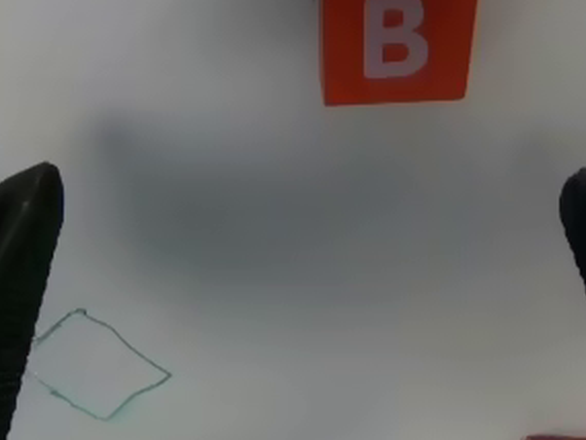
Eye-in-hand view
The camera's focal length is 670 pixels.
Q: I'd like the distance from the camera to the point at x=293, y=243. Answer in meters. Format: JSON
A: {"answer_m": 0.183}
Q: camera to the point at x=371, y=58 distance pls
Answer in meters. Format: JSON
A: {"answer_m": 0.134}
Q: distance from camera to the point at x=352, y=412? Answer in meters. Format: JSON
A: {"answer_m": 0.229}
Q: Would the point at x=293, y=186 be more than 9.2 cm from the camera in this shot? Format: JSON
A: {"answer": true}
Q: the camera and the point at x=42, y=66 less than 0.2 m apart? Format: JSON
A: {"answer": true}
